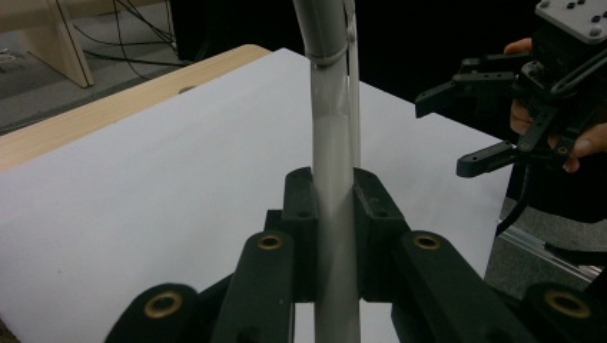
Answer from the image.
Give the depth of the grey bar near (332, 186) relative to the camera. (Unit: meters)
~0.095 meters.
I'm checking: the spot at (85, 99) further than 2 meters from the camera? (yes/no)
No.
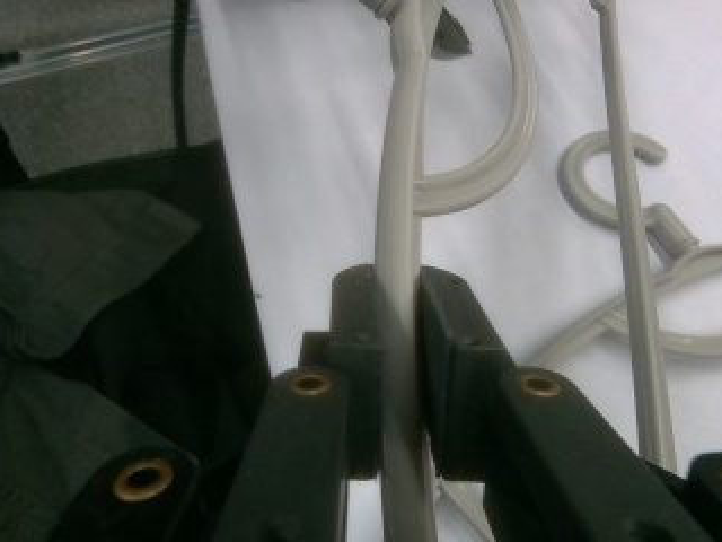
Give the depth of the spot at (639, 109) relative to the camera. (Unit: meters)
~0.286 meters.
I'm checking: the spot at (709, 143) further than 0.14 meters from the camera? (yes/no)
Yes.
